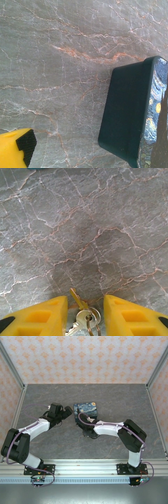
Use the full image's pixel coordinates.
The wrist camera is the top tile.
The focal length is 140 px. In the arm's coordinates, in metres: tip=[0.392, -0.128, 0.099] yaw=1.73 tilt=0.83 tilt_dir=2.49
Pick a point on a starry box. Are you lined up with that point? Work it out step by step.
Starry box: at (128, 111)
Where the gripper would land, going straight down: (58, 118)
Gap right in the image ~ 0.064 m
Gap up in the image ~ 0.008 m
Image right, in the arm's axes = (cos(yaw), sin(yaw)) = (cos(1.73), sin(1.73)) = (-0.159, 0.987)
Image up, in the arm's axes = (-sin(yaw), cos(yaw)) = (-0.987, -0.159)
Move = gap right * image right + gap up * image up = 0.064 * (-0.159, 0.987) + 0.008 * (-0.987, -0.159) = (-0.018, 0.062) m
New position = tip + move = (0.392, -0.128) + (-0.018, 0.062) = (0.374, -0.066) m
Distance to move = sqrt((-0.018)**2 + 0.062**2) = 0.065 m
Lined up (within 0.02 m)? 0.065 >= 0.02, so no
